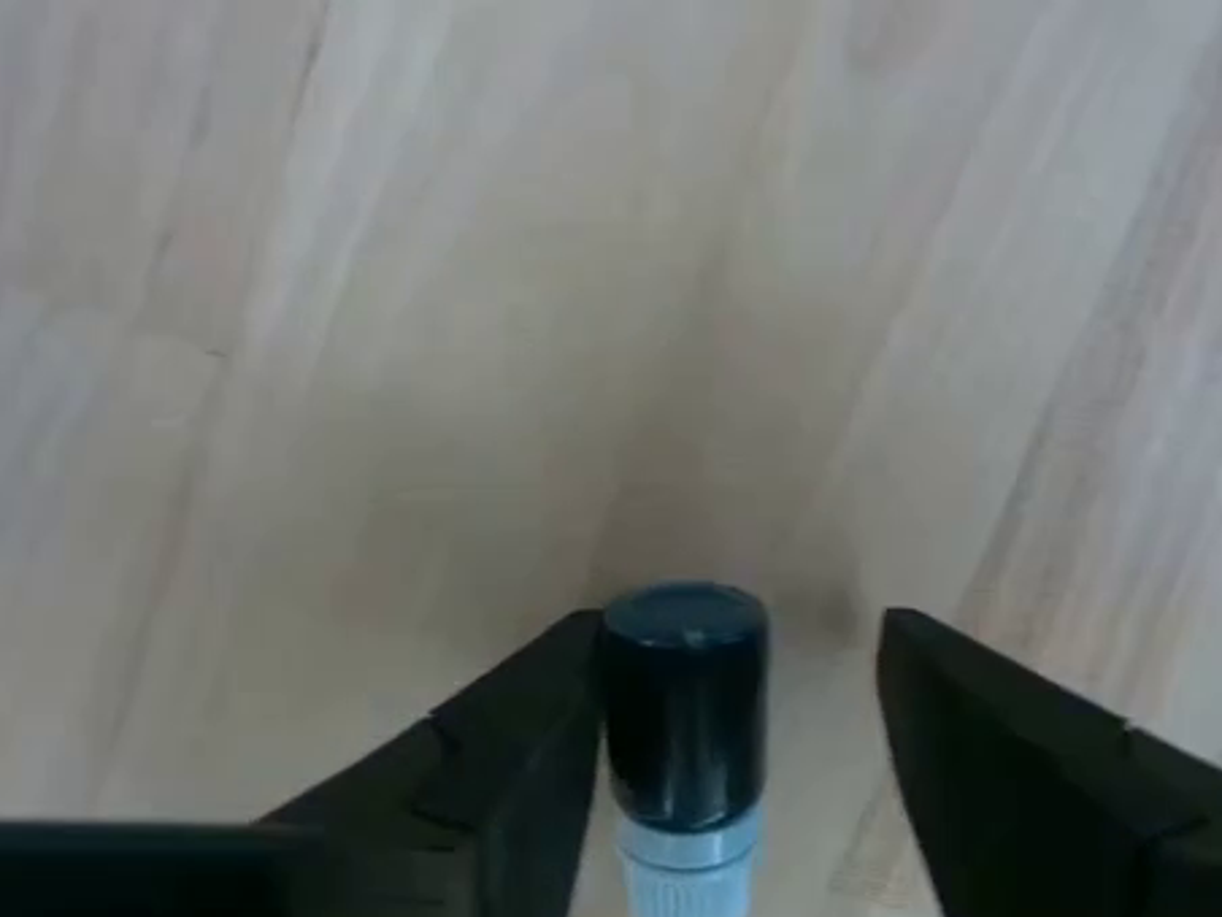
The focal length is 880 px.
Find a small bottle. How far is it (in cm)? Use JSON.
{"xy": [685, 634], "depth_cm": 8.9}
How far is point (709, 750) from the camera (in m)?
0.092
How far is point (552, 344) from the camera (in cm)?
9.9
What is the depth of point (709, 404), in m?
0.103
